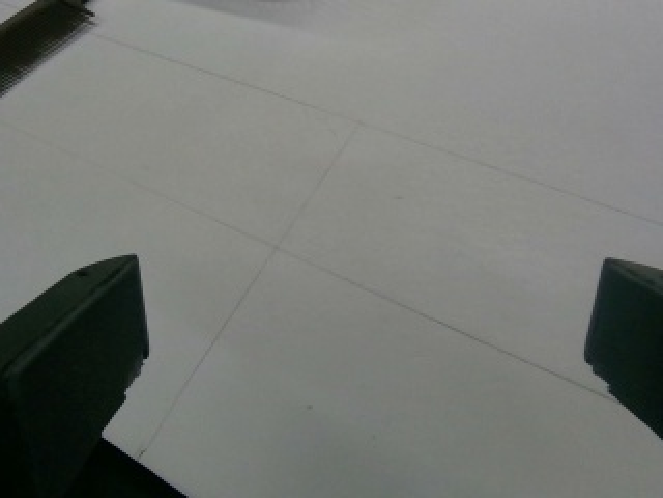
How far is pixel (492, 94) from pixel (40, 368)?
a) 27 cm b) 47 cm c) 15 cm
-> a)
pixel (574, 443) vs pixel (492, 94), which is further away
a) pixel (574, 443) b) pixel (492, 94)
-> b)
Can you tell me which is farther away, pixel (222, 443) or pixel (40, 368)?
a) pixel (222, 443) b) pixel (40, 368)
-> a)
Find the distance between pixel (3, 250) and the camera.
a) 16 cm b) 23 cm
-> b)
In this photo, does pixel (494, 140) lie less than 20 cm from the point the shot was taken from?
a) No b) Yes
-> a)
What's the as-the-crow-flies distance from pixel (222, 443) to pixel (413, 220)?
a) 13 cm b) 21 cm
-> a)
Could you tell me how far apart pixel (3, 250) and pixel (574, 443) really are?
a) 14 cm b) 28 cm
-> b)
